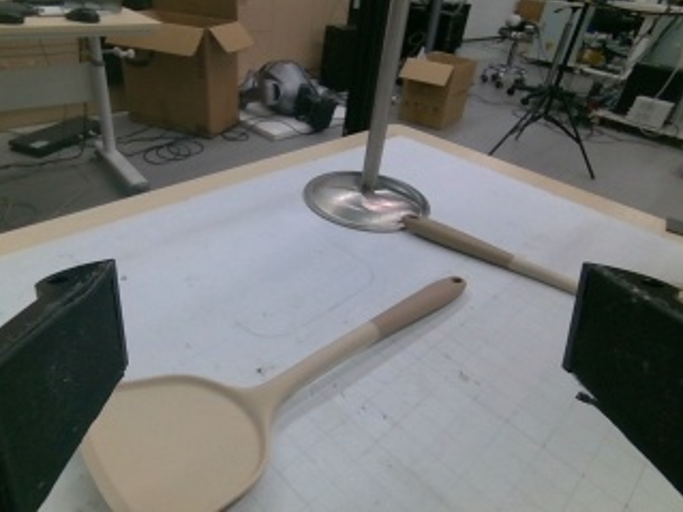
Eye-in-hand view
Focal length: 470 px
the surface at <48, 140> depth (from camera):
6.5 feet.
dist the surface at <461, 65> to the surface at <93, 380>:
9.8 feet.
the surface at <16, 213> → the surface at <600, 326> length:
6.2 feet.
